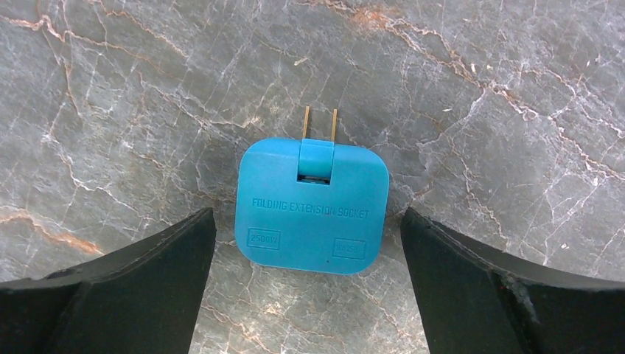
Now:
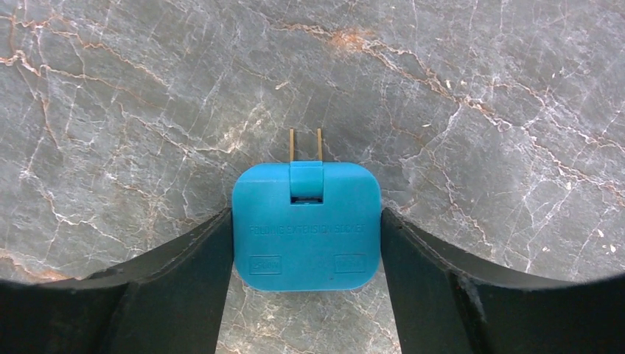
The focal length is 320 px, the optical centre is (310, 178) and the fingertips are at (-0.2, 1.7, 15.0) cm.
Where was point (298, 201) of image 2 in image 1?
[305, 180]
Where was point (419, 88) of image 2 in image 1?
[442, 70]
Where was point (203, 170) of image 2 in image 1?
[217, 144]
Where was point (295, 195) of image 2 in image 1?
[303, 173]
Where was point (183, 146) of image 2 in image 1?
[199, 118]
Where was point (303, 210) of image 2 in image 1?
[308, 189]
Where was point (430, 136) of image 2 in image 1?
[450, 122]
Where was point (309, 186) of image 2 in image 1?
[318, 166]
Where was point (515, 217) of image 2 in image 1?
[534, 211]
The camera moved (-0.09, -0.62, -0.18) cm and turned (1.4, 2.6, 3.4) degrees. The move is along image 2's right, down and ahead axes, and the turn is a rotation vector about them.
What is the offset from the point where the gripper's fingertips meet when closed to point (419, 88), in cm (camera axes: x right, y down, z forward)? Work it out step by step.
Match in image 1: (442, 70)
Lens distortion: small
With the camera's turn undone = (442, 70) rotated by (-1.4, -2.6, -3.4) degrees = (418, 73)
Disparity in y = 73 - 88 = -15 px
Pixels from centre = 73 - 178 = -105 px
Depth = (focal length · move down - pixels from centre · move ahead) / disparity = (320 · (-0.62) - (-105) · (-0.18)) / (-15) = (-198.4 - 18.9) / (-15) = -217.3 / (-15) = 14.5 cm
Right of the camera = (x - centre x) · depth / focal length = (419 - 310) · 14.5 / 320 = 4.9 cm
Down from the camera = (y - centre y) · depth / focal length = (88 - 178) · 14.5 / 320 = -4.1 cm
From the fingertips = (right, down, depth) - fingertips = (4.9, -4.1, 14.5) - (-0.2, 1.7, 15.0) = (5.1, -5.8, -0.5) cm
Would closing now pinch that exact spot? no
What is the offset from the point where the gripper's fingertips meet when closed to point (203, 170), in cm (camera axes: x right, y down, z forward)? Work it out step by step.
Match in image 1: (217, 144)
Lens distortion: small, but there's too little parallax to triangulate reliably
Depth by eye ≈ 15.2 cm
Right of the camera = (x - centre x) · depth / focal length = (203 - 310) · 15.2 / 320 = -5.1 cm
Down from the camera = (y - centre y) · depth / focal length = (170 - 178) · 15.2 / 320 = -0.4 cm
From the fingertips = (right, down, depth) - fingertips = (-5.1, -0.4, 15.2) - (-0.2, 1.7, 15.0) = (-4.9, -2.1, 0.2) cm
Would closing now pinch that exact spot? no
